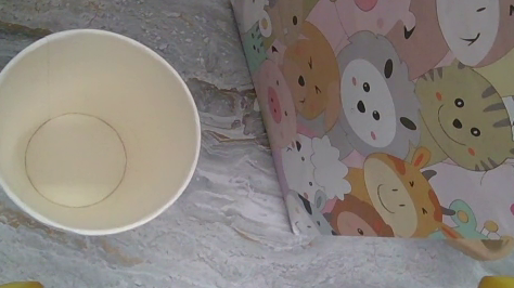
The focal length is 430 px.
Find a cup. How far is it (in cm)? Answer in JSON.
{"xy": [91, 134], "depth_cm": 27.7}
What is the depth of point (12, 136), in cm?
20.9
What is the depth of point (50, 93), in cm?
22.8
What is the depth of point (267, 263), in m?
0.35
